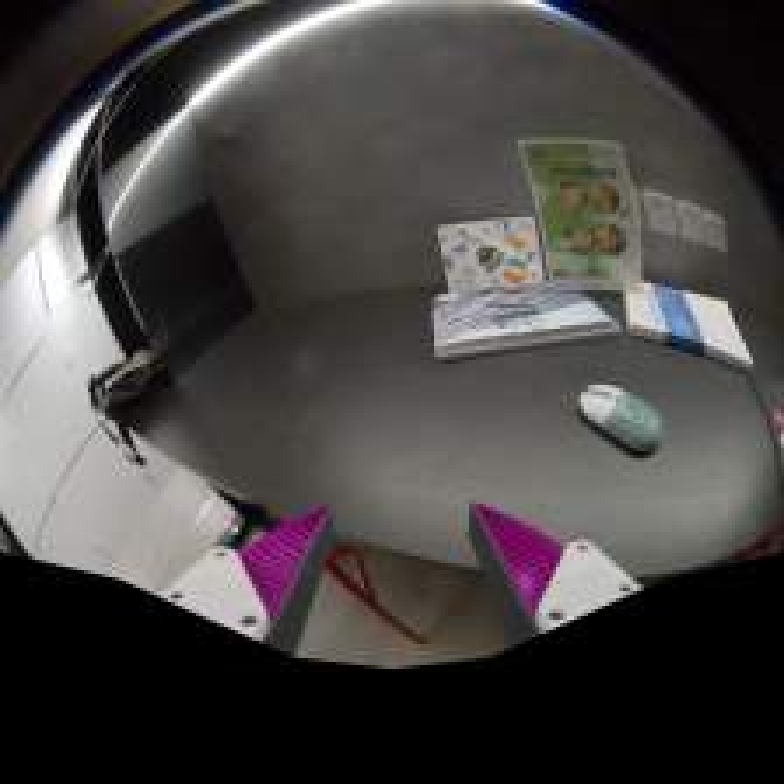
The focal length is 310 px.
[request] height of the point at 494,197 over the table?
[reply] Its height is 19.7 cm.
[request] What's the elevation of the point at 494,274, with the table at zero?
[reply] Its height is 3.8 cm.
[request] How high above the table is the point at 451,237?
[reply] It's 12.2 cm up.
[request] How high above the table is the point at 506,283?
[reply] Its height is 1.7 cm.
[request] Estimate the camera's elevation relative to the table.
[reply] The camera is at 23.8 cm.
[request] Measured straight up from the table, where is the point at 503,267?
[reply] It's 4.8 cm up.
